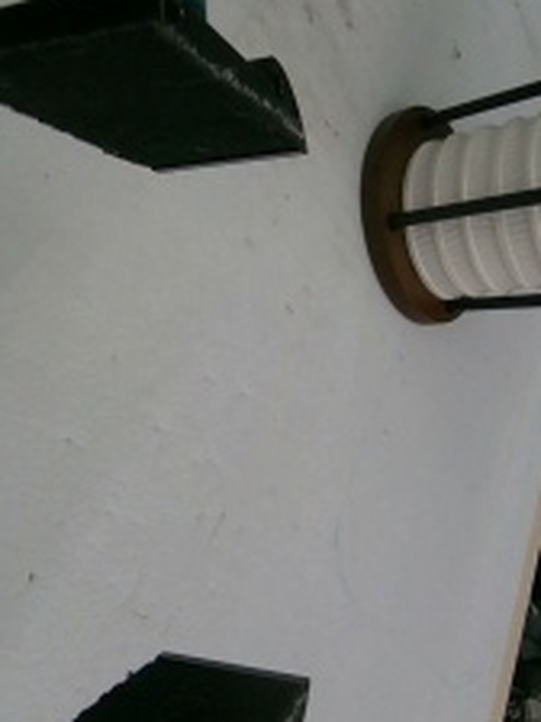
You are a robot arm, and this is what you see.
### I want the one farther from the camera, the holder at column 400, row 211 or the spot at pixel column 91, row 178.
The holder at column 400, row 211, by depth.

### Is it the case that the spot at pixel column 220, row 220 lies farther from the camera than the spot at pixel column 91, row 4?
yes

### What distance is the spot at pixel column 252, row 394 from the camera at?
It's 257 mm away.

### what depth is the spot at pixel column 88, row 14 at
69 mm or so.

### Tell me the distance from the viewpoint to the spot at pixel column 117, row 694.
Estimated at 101 mm.

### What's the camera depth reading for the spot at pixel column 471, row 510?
397 mm from the camera.

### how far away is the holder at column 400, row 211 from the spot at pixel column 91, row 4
Straight line: 264 mm.

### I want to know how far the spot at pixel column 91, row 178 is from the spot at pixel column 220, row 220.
It comes to 56 mm.

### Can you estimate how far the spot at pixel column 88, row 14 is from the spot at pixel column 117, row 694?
Just about 90 mm.

